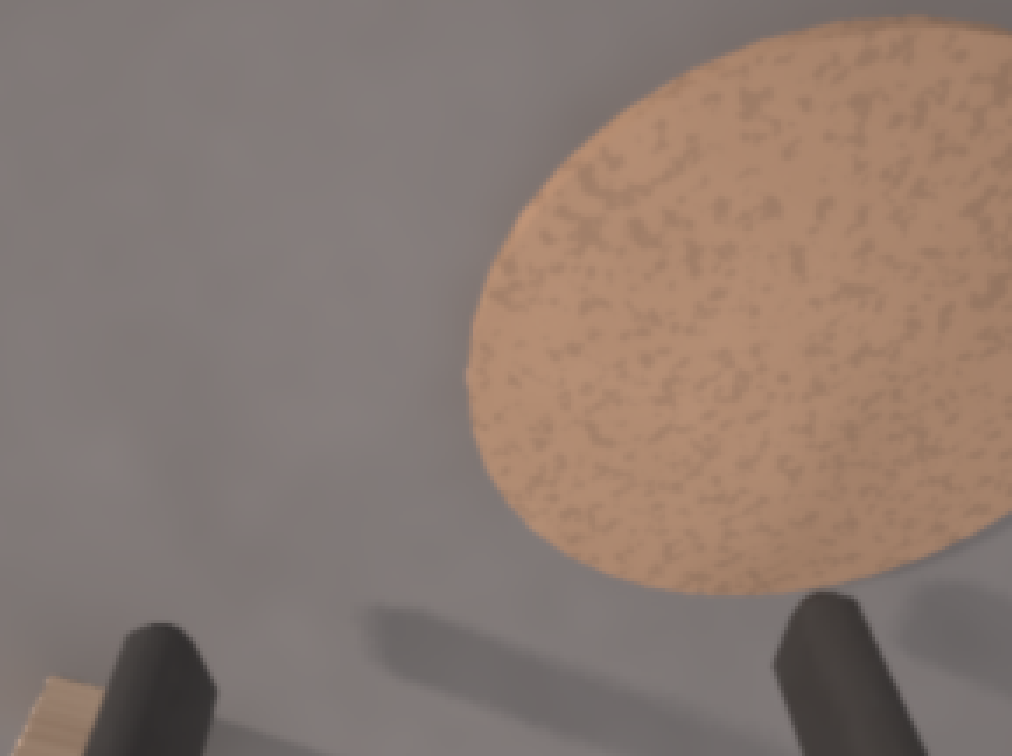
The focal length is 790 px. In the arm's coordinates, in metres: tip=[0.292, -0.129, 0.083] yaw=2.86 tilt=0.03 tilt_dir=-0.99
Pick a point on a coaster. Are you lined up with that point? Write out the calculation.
Coaster: pixel (828, 306)
Where the gripper would land: (493, 561)
Error right in the picture ≈ 0.041 m
Error up in the picture ≈ 0.050 m
Picture right, in the arm's axes = (cos(yaw), sin(yaw)) = (cos(2.86), sin(2.86)) = (-0.961, 0.278)
Picture up, in the arm's axes = (-sin(yaw), cos(yaw)) = (-0.278, -0.961)
Move = error right · picture right + error up · picture up = 0.041 · (-0.961, 0.278) + 0.050 · (-0.278, -0.961) = (-0.053, -0.037) m
Goal = tip + move = (0.292, -0.129) + (-0.053, -0.037) = (0.239, -0.166) m
Length of the move = √((-0.053)² + (-0.037)²) = 0.065 m
Lined up (within 0.02 m)? 0.065 ≥ 0.02, so no
